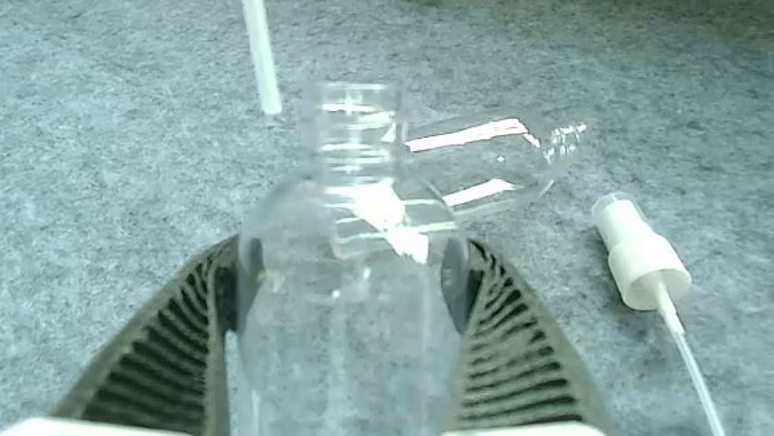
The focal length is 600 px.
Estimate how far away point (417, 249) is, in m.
0.10
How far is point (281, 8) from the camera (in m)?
0.39
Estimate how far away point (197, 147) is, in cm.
30.2
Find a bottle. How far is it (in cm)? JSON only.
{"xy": [353, 253], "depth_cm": 10.3}
